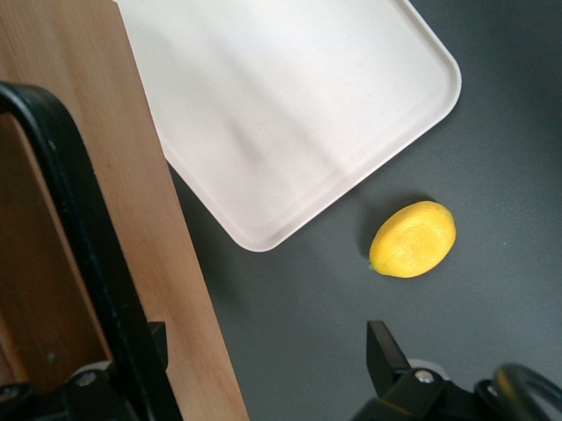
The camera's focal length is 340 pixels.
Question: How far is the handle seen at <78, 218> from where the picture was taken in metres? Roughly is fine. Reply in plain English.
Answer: In this image, the depth of the handle seen at <78, 218> is roughly 0.08 m.

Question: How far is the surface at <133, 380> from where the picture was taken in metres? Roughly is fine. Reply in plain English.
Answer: In this image, the depth of the surface at <133, 380> is roughly 0.10 m.

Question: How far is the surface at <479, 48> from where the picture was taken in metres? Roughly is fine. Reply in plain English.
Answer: In this image, the depth of the surface at <479, 48> is roughly 0.28 m.

